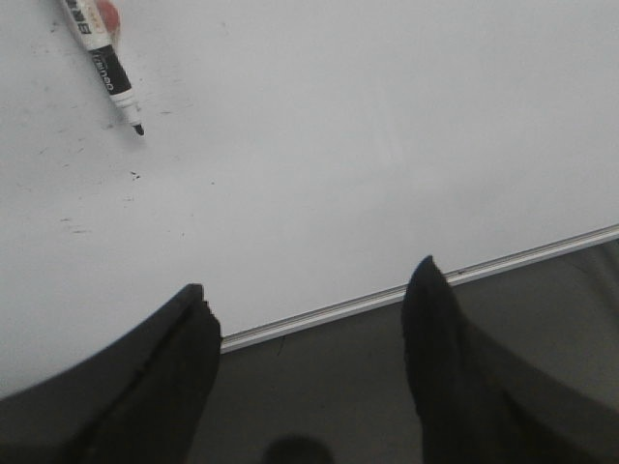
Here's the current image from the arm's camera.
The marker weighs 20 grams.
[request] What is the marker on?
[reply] On the white board.
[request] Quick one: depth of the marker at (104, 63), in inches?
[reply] 11.1
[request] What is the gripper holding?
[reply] The gripper isn't holding anything.
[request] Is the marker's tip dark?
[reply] Yes, the marker's tip is dark.
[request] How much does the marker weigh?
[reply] The marker weighs 20 grams.
